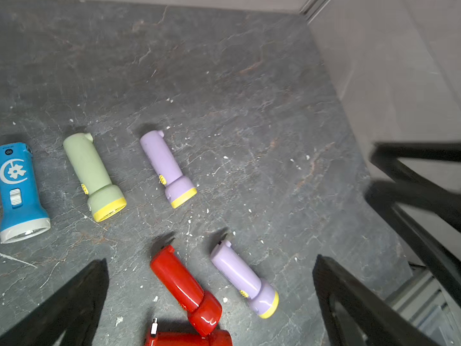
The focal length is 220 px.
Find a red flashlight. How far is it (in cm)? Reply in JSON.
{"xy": [197, 300], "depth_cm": 30.3}
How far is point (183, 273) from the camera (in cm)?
30.9
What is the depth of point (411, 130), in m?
0.520
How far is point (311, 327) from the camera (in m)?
0.390
